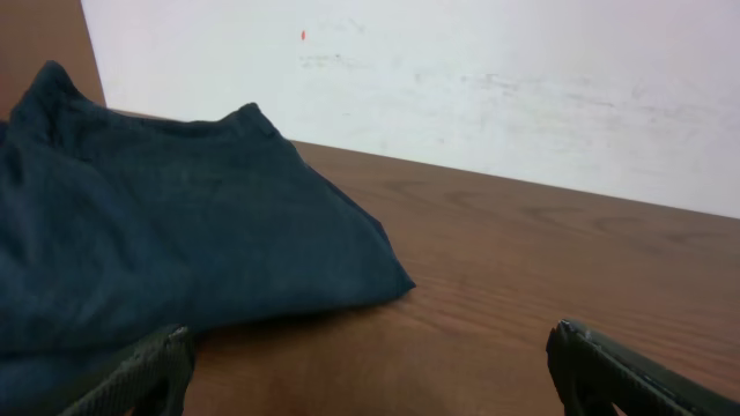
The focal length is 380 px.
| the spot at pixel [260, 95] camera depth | 60 cm |
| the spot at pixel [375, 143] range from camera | 61 cm |
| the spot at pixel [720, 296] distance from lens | 41 cm |
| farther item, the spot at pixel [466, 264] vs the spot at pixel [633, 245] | the spot at pixel [633, 245] |
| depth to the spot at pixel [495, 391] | 28 cm |
